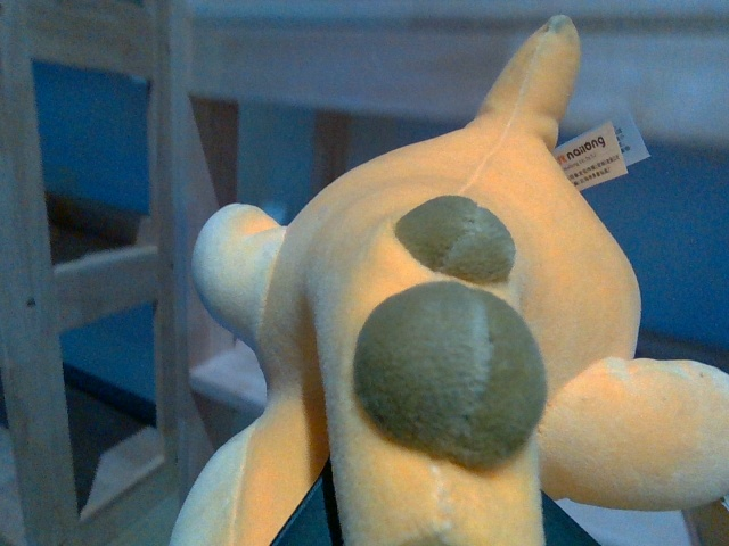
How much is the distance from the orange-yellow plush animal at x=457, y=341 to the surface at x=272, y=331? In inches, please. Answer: 3.1
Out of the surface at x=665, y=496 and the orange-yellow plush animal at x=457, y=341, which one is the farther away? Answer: surface at x=665, y=496
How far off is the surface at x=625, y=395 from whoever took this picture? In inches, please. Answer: 4.5
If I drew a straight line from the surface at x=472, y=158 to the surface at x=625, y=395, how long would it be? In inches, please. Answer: 3.0
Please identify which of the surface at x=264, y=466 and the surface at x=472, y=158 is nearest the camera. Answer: surface at x=264, y=466
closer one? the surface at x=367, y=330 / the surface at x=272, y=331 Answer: surface at x=367, y=330
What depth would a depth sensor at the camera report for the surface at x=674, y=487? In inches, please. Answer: 4.3
